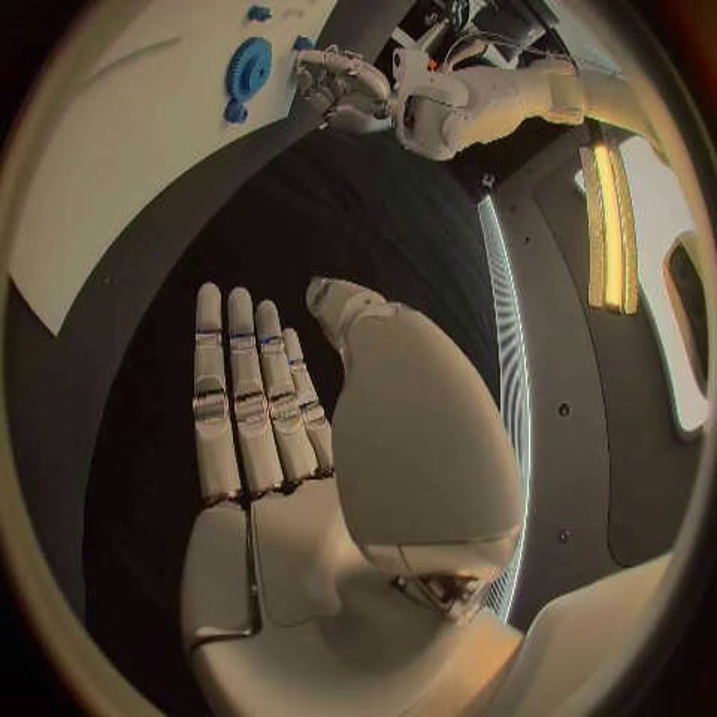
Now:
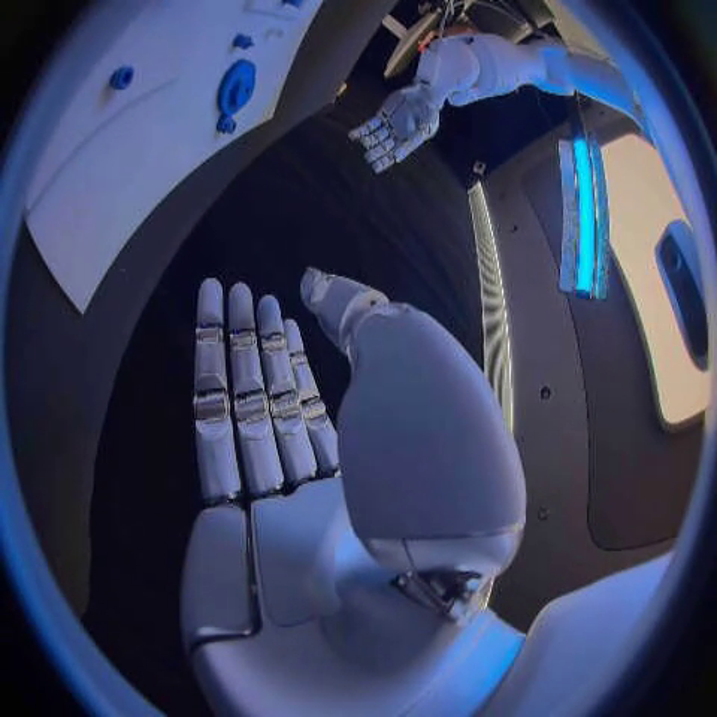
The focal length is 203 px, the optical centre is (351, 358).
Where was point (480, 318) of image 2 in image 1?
[495, 334]
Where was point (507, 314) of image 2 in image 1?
[522, 330]
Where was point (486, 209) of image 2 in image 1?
[496, 222]
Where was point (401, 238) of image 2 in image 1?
[415, 253]
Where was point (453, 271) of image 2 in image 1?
[467, 286]
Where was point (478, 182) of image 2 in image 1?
[488, 195]
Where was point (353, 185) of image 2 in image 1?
[365, 200]
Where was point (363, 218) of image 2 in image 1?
[377, 234]
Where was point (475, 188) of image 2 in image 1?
[485, 202]
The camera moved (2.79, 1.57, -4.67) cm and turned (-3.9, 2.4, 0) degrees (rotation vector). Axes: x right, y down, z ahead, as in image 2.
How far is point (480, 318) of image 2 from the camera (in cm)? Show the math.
In image 1: (495, 334)
Lens distortion: too large to triangulate
Depth ≈ 139.3 cm
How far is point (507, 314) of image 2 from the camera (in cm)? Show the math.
In image 1: (522, 330)
Lens distortion: too large to triangulate
Depth ≈ 136.2 cm
